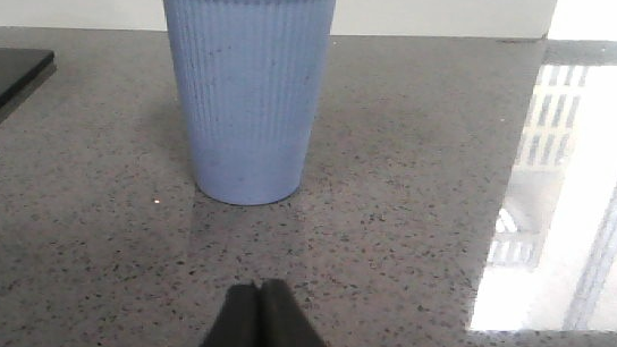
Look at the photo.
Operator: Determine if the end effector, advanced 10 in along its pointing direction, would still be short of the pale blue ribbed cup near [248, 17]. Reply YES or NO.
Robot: NO
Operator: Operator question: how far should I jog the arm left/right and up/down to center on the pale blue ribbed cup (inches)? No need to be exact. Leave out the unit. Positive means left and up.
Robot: (0, 2)
